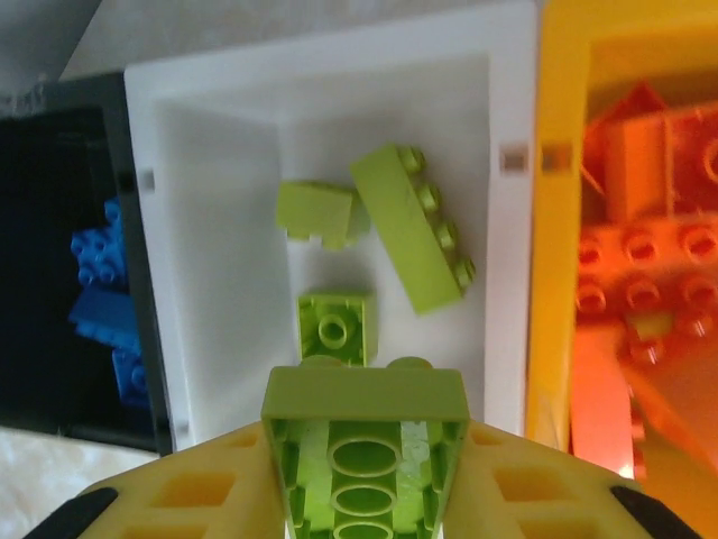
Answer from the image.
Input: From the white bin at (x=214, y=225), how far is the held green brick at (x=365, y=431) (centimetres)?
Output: 11.4
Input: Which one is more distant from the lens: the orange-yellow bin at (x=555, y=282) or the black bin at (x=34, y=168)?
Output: black bin
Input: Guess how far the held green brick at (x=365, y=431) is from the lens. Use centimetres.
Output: 7.4
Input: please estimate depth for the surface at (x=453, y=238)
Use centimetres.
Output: 16.6
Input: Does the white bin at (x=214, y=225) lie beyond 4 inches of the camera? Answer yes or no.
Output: Yes
